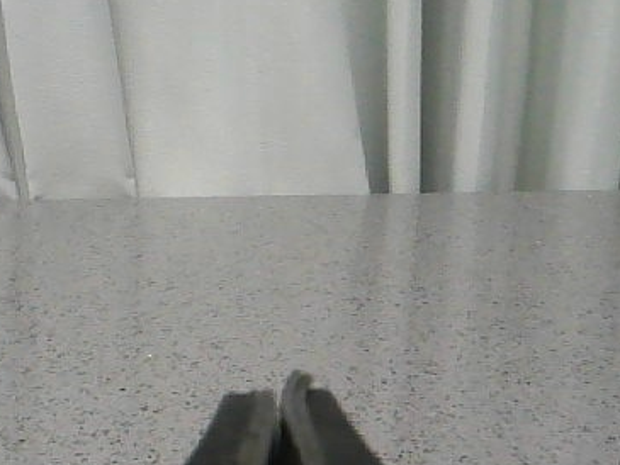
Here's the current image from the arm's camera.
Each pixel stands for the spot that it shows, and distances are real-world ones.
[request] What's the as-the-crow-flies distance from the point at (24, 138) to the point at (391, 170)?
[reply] 0.303 metres
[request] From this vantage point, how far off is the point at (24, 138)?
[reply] 0.660 metres
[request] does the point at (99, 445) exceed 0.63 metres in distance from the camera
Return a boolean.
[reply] False
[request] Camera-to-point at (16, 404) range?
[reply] 0.346 metres
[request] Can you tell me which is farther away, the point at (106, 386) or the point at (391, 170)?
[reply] The point at (391, 170)
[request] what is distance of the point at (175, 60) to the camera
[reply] 0.667 metres
